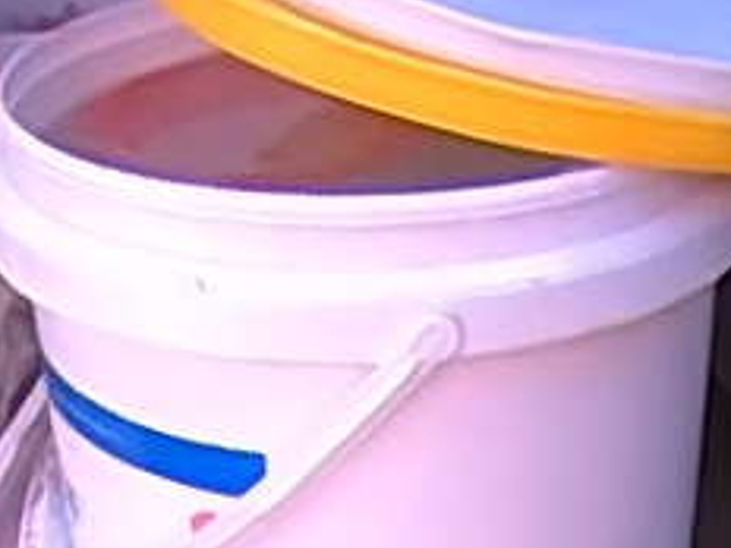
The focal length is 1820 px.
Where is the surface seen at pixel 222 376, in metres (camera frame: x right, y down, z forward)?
(-0.048, 0.035, 0.629)

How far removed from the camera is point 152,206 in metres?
0.61

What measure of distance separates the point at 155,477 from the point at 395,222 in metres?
0.15

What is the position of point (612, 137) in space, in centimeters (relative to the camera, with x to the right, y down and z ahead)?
(8.2, -4.6, 60.0)

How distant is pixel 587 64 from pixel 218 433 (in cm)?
18.4

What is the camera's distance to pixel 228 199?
0.60 metres

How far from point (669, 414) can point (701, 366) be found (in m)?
0.02

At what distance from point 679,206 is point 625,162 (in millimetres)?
33

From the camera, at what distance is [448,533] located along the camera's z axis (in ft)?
2.25

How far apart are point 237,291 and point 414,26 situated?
0.10 meters

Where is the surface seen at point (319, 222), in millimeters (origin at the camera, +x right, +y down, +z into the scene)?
(-14, -17, 596)

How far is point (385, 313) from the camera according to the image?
0.60m

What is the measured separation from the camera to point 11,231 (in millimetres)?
661

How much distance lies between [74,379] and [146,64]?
0.17 metres

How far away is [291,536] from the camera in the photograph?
68.2cm

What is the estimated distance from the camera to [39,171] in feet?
2.13

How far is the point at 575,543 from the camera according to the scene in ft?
2.29

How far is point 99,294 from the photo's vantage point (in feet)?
2.07
